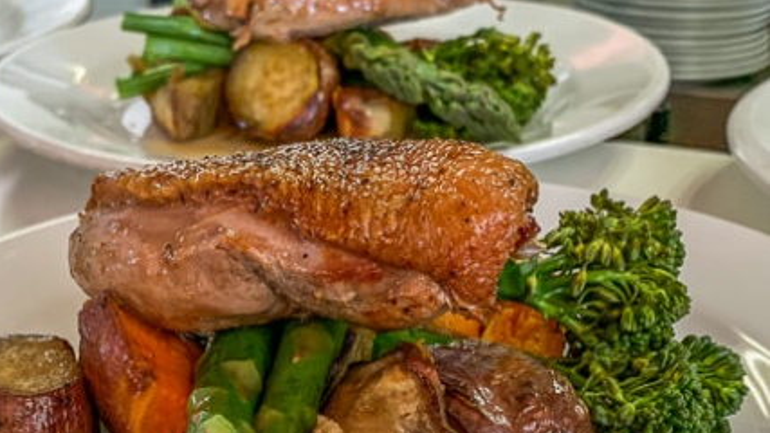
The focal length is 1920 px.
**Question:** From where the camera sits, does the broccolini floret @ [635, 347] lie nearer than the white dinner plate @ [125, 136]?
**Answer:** Yes

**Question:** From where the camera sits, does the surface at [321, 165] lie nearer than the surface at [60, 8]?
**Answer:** Yes

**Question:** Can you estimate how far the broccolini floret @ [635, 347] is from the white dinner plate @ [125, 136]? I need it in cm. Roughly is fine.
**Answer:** 33

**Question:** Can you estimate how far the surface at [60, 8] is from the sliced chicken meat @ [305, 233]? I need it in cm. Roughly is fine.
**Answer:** 52

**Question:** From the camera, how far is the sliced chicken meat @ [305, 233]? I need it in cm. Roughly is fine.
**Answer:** 50

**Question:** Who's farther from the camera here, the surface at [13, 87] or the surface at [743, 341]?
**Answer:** surface at [13, 87]

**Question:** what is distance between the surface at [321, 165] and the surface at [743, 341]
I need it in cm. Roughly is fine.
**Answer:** 14

